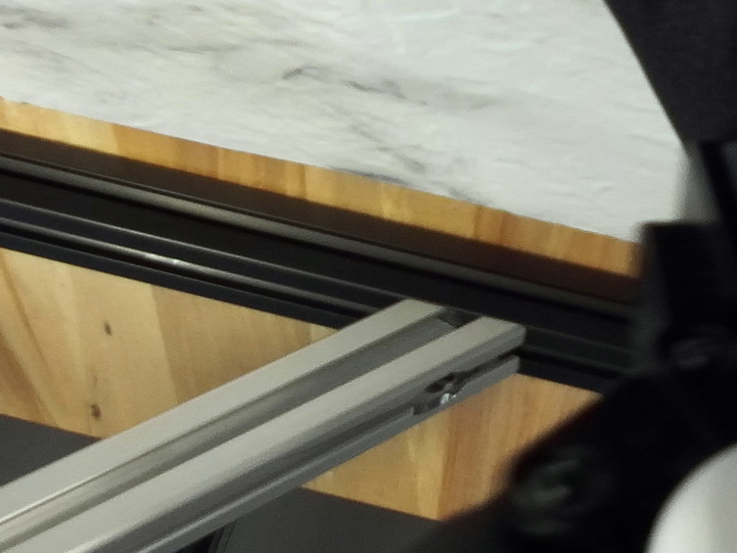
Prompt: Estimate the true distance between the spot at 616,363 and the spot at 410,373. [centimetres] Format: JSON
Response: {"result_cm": 4.8}

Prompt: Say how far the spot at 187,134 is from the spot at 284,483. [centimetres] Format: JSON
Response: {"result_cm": 7.6}

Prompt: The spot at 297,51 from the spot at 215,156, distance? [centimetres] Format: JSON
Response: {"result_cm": 5.1}

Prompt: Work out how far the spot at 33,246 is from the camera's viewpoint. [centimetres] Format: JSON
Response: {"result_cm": 25.7}

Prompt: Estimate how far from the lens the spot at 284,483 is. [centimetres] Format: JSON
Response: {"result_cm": 22.0}

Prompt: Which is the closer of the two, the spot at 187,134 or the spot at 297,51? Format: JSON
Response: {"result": "spot at 297,51"}

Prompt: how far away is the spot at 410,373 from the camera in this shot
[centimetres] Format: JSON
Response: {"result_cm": 21.9}

